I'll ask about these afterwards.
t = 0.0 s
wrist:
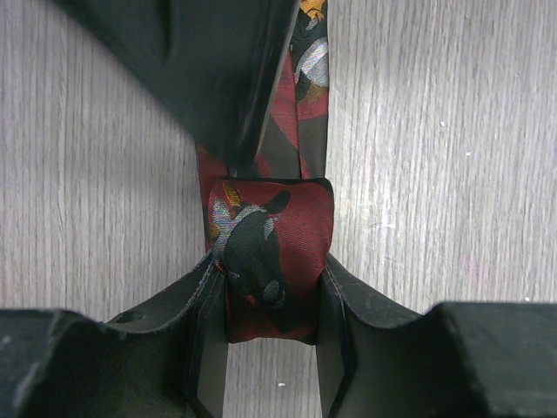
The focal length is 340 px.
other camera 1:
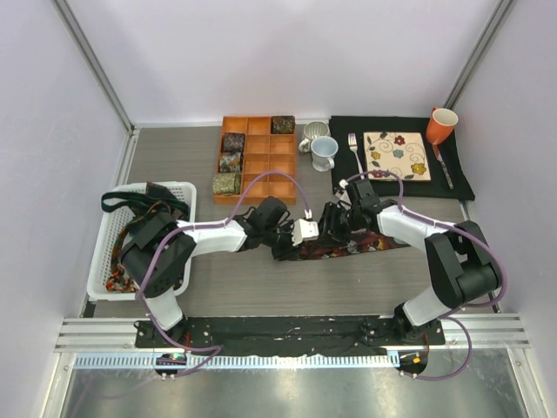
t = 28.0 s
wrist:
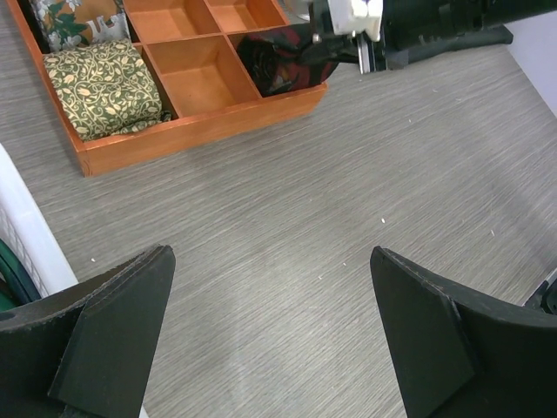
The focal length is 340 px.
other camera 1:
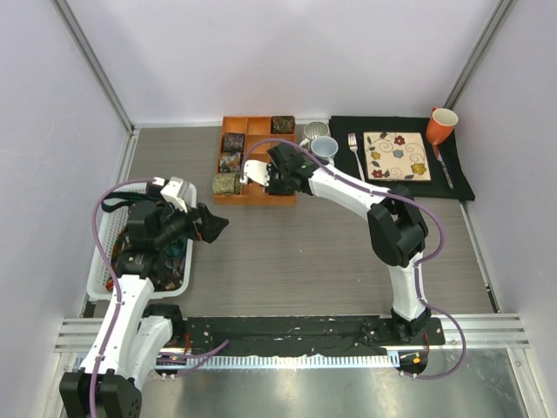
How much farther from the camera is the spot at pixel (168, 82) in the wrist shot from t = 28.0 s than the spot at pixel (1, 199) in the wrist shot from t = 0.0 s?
20.1 centimetres
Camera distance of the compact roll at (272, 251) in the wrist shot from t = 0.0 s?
~11.1 centimetres
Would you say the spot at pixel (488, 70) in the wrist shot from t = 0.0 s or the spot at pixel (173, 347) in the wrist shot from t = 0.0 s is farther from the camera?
the spot at pixel (488, 70) in the wrist shot from t = 0.0 s
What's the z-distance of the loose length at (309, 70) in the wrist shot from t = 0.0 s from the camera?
~14.8 centimetres
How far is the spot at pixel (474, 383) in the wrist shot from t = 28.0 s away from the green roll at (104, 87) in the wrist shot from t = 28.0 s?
~27.9 centimetres
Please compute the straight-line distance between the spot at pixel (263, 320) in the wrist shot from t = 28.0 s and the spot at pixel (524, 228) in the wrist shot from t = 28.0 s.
~43.1 centimetres
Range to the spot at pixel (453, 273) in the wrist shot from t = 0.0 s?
~16.1 centimetres
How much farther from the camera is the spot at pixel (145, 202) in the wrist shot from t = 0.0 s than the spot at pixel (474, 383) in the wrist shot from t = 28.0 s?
8.5 centimetres
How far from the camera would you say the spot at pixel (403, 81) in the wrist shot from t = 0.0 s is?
~15.6 centimetres
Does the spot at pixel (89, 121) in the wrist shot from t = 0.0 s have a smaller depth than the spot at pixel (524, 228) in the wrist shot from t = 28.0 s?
yes
